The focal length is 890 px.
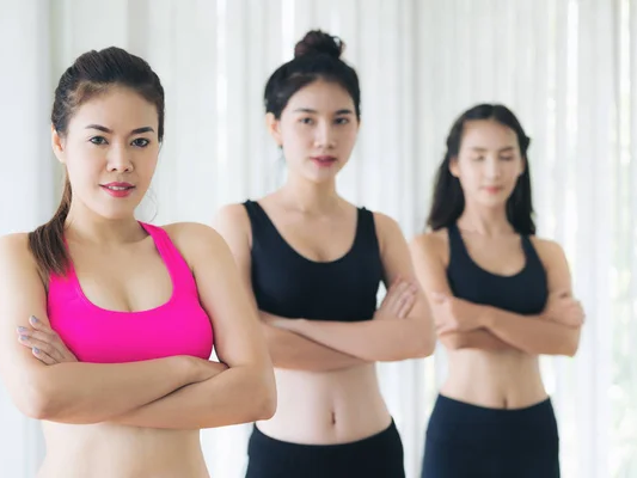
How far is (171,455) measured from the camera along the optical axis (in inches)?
65.6

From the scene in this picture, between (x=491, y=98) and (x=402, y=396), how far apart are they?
4.55ft

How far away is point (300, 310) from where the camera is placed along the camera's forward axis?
2228 mm

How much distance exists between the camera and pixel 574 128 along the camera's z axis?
167 inches

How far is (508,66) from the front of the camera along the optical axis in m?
4.06

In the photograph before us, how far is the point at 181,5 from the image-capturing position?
2.65m

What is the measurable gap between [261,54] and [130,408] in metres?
1.66

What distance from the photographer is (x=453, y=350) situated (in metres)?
2.80

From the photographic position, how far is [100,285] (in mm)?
1673

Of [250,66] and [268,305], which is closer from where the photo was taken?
[268,305]

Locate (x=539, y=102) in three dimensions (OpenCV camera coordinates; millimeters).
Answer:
(1016, -629, 4126)

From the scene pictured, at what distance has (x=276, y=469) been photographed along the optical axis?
7.15 feet

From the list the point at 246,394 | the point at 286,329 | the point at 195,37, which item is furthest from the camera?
the point at 195,37

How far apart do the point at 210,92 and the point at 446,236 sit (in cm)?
88

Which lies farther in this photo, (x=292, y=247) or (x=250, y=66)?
(x=250, y=66)

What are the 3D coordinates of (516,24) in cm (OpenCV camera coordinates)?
(90, -97, 407)

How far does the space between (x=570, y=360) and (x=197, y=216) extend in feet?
7.46

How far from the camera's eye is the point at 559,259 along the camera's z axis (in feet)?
9.74

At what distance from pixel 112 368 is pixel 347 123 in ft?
3.26

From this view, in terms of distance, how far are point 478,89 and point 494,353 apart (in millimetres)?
1600

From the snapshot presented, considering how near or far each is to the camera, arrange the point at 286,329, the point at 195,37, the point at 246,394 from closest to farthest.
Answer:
the point at 246,394, the point at 286,329, the point at 195,37

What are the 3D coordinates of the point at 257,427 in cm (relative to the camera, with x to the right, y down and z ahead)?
(-15, 48, 227)

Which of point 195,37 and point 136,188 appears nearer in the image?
point 136,188
